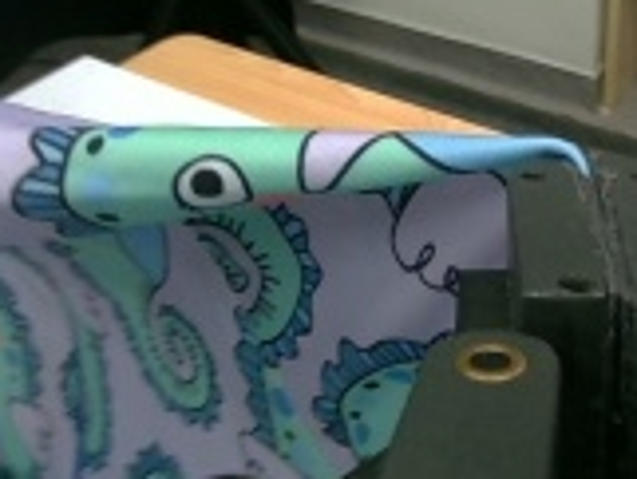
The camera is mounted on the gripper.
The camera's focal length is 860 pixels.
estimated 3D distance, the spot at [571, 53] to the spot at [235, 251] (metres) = 1.5
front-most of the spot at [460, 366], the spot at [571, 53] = spot at [460, 366]
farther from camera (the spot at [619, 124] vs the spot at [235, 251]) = spot at [619, 124]
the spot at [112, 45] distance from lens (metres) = 1.6
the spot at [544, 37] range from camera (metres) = 1.6
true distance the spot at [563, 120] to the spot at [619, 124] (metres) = 0.1
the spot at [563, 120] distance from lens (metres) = 1.6
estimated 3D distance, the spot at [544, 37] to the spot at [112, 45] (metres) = 0.8
